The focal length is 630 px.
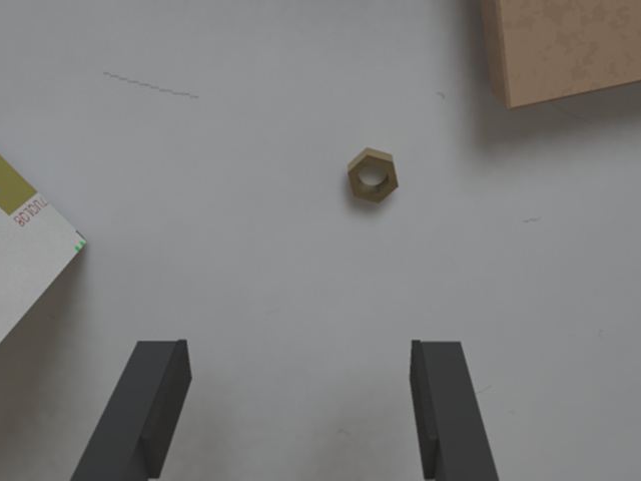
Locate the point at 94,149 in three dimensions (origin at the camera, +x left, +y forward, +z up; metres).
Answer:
(0.064, 0.180, 0.026)

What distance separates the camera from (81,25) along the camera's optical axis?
165 millimetres

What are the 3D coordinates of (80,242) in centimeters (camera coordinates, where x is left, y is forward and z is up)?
(7.2, 19.0, 0.0)

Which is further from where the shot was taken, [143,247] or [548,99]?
[143,247]

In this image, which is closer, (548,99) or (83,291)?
(548,99)

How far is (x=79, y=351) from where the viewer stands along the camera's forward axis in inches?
8.36

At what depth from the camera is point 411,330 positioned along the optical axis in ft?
0.664

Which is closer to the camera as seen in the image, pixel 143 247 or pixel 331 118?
pixel 331 118

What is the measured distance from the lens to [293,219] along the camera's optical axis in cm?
18.7

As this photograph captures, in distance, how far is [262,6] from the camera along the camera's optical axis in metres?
0.161

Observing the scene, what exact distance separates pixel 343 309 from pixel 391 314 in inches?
0.61

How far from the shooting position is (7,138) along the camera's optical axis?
18.0 centimetres

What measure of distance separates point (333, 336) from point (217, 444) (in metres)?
0.064

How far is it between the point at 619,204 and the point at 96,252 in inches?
6.19

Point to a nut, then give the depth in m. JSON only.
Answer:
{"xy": [376, 189], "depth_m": 0.177}

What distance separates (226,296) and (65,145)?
6.5 cm

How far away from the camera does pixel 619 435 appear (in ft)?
0.715

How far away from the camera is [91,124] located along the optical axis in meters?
0.177
